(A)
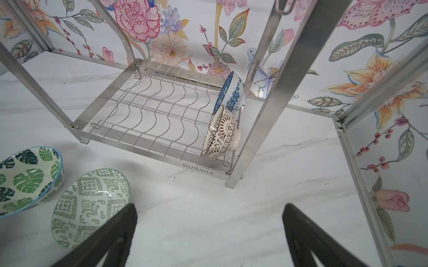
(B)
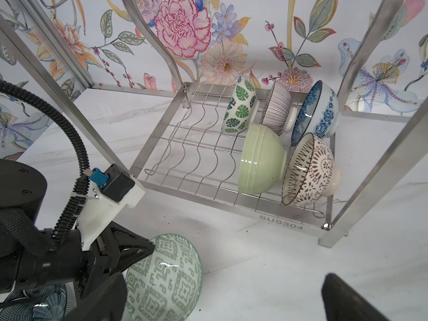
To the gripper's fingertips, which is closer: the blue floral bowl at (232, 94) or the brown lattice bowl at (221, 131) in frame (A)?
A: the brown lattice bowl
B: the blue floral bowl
A
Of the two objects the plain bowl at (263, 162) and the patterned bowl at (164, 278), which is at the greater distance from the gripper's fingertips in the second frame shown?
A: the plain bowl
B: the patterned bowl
B
